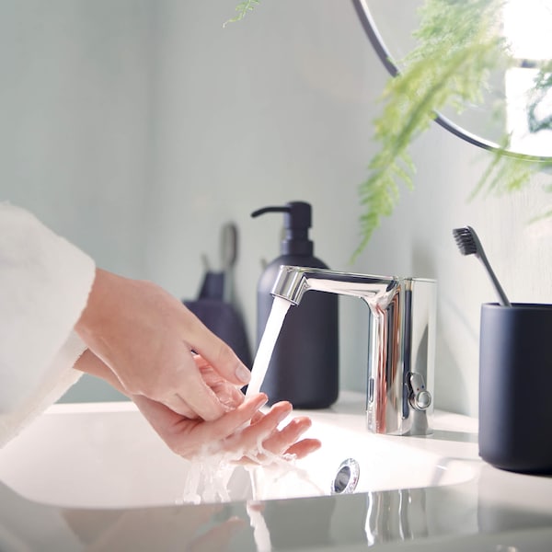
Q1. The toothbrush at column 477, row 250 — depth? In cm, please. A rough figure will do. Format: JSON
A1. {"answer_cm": 84}

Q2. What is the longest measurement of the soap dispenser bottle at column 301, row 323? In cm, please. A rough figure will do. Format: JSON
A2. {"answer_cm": 19}

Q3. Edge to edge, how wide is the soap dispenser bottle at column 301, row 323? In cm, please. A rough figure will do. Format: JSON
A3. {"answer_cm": 7}

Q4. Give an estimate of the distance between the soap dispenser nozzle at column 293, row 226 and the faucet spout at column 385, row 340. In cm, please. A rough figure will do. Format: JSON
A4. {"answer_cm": 20}

